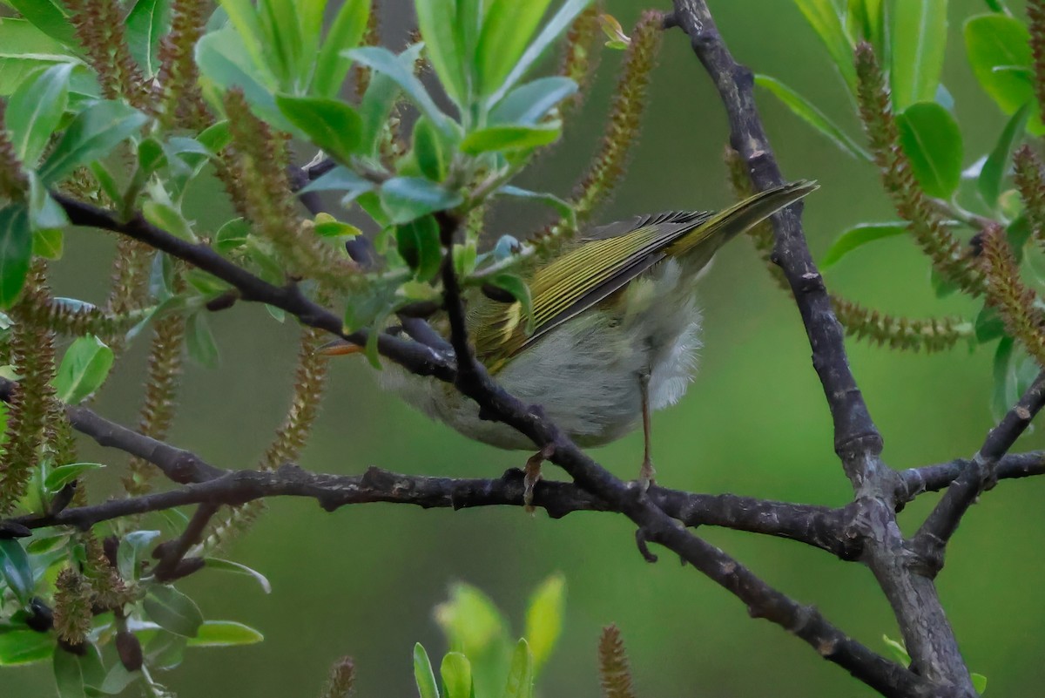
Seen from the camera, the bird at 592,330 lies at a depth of 0.400 m.
